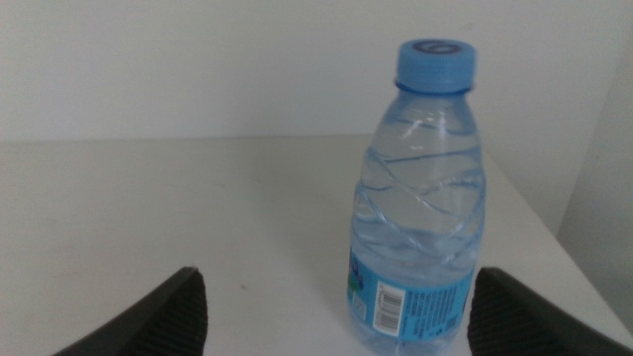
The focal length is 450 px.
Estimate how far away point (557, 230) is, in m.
0.567
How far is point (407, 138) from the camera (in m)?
0.195
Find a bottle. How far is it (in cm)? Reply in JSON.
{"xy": [420, 187], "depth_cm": 19.5}
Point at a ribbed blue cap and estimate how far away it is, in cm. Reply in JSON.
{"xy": [436, 60], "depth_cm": 17.4}
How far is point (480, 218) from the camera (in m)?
0.212
